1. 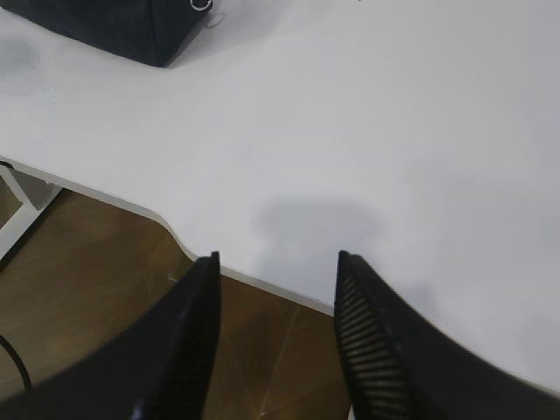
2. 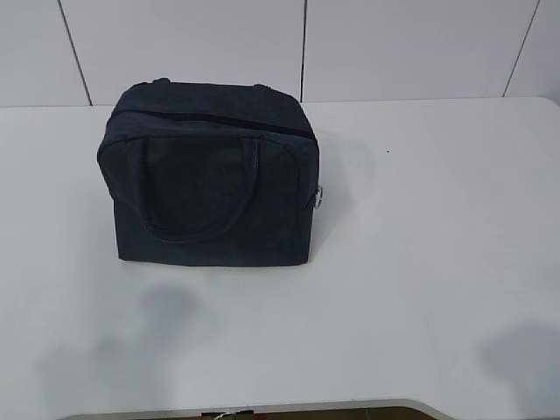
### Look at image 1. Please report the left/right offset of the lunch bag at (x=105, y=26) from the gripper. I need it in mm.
166 left

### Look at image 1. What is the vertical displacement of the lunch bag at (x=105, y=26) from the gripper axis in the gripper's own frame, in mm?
46 up

